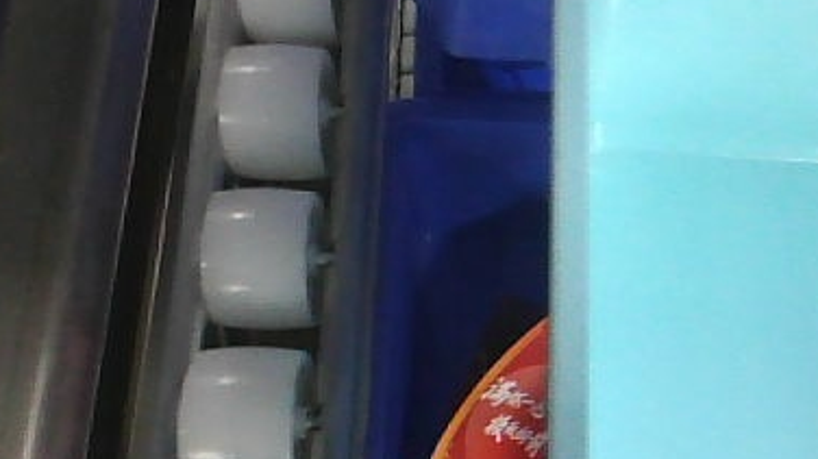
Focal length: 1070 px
Width of the white roll at (273,85) please.
Answer:
roughly 2.8 centimetres
Give me the depth of the white roll at (273,85).
Answer:
Its depth is about 27.0 centimetres.
